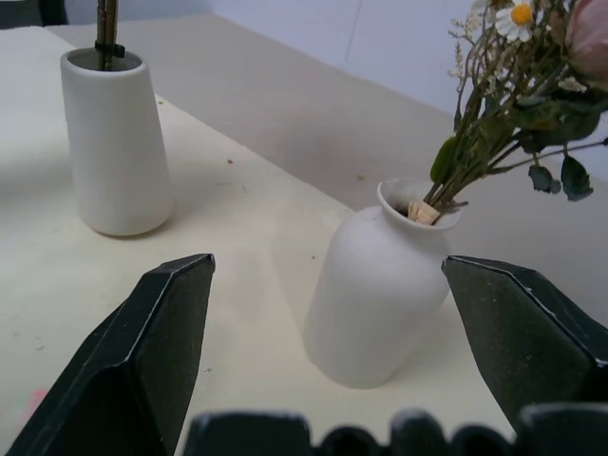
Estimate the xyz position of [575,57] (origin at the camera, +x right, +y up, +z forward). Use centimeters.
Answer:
(11.1, 6.8, 14.9)

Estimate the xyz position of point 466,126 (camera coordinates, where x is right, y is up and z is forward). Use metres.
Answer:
(0.083, 0.050, 0.186)

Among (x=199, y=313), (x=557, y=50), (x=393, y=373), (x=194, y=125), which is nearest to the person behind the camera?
(x=199, y=313)

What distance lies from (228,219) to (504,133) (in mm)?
260

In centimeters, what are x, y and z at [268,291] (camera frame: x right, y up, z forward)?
(-2.6, -5.3, 31.4)

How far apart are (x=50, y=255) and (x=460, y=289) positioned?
0.31 m

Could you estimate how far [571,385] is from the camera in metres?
0.06

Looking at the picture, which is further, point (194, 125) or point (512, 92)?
point (194, 125)

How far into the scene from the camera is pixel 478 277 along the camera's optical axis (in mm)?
88

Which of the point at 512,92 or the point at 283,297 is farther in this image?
the point at 283,297

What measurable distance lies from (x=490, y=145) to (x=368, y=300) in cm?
10.2

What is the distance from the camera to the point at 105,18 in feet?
0.80

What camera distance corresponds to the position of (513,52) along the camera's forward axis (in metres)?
0.17

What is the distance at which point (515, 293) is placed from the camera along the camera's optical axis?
0.242ft

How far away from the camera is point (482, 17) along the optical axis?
183mm

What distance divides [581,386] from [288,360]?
0.23m

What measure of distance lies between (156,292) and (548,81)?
0.18 meters

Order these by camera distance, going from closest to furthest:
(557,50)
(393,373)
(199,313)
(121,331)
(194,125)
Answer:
(121,331)
(199,313)
(557,50)
(393,373)
(194,125)

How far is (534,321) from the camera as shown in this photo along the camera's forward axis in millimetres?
69

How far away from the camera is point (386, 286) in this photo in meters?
0.20

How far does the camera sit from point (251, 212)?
387 mm

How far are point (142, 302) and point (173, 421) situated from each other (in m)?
0.02

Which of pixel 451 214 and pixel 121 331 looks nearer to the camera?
pixel 121 331
